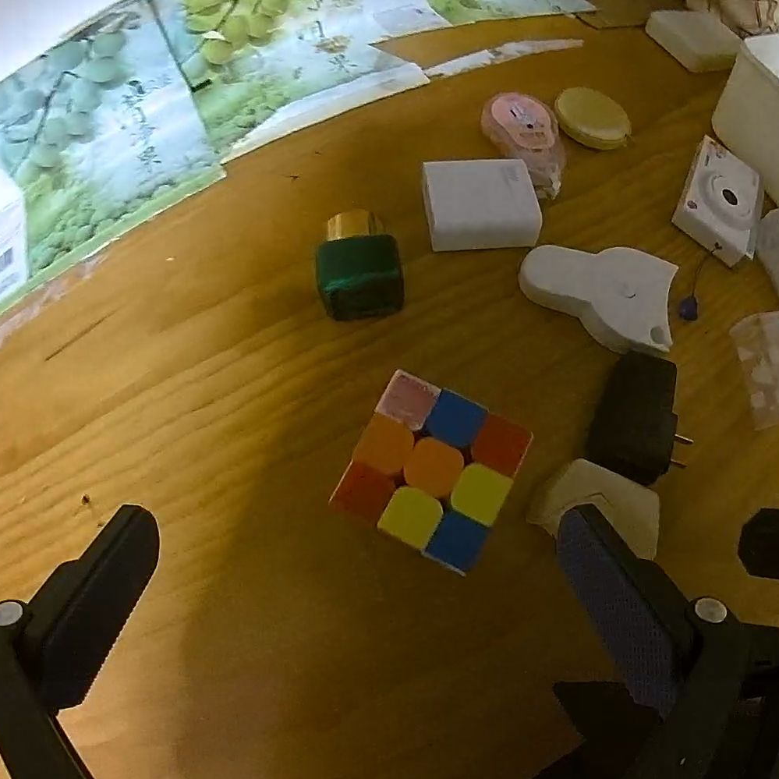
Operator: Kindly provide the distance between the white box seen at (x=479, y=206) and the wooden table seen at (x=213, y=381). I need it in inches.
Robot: 6.2 in.
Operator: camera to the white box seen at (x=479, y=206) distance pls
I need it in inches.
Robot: 8.6 in.
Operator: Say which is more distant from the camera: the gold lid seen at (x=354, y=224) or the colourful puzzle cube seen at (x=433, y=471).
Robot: The gold lid.
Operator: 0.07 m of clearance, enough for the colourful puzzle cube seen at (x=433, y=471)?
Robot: Yes.
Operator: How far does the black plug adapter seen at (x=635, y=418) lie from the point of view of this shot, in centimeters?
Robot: 18.4 cm.
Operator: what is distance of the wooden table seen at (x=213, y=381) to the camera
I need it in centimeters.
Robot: 23.3 cm.
